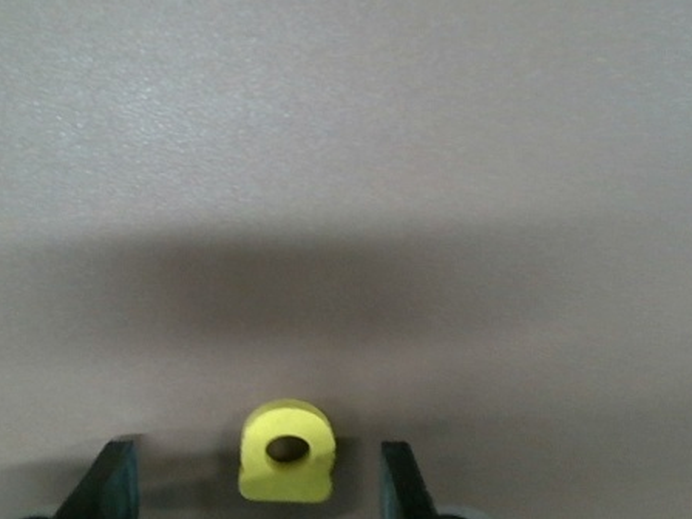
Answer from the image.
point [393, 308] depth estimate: 0.164 m
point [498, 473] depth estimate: 0.174 m
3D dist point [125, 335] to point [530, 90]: 0.126 m
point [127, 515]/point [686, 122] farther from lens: point [686, 122]
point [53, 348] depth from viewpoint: 0.149 m
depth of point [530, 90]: 0.163 m
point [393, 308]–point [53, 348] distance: 0.090 m
